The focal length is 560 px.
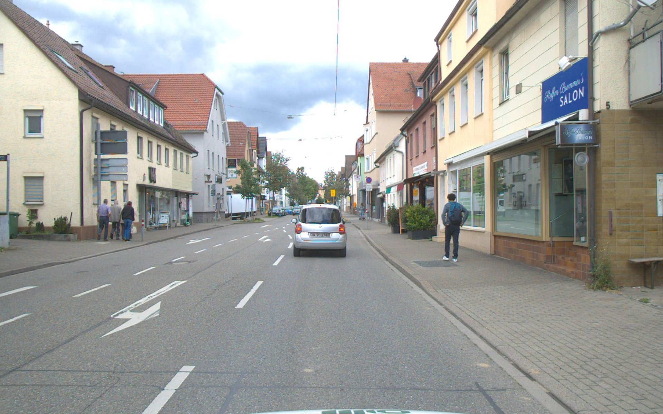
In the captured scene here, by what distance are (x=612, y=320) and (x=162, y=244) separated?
21.0 meters

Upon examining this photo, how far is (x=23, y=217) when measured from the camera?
23.7m

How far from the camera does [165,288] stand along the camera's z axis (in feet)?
33.9

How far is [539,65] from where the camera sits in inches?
495

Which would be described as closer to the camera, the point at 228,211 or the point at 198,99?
the point at 198,99

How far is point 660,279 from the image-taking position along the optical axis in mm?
9628

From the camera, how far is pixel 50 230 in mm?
23678

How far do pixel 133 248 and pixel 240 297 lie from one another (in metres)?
14.6

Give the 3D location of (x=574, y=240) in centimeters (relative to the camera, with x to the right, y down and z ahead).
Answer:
(515, 77, 1208)

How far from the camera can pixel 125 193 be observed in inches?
1173

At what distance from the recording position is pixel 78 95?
2387 cm

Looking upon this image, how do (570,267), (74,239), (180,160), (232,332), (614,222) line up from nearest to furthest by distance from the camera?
(232,332)
(614,222)
(570,267)
(74,239)
(180,160)

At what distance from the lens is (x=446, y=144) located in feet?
70.6

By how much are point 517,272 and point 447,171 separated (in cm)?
1008

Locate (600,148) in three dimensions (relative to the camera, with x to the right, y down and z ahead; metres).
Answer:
(4.63, -0.92, 9.80)

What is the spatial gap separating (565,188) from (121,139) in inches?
780

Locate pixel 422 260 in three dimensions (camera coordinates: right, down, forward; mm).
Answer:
(2328, 1487, 15167)

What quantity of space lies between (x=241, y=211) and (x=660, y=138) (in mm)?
60133

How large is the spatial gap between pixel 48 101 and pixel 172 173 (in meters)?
16.2

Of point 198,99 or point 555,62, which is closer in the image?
point 555,62

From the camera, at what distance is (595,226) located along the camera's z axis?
9.90 meters

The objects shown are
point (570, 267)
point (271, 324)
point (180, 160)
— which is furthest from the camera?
point (180, 160)

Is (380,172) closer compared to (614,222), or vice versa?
(614,222)
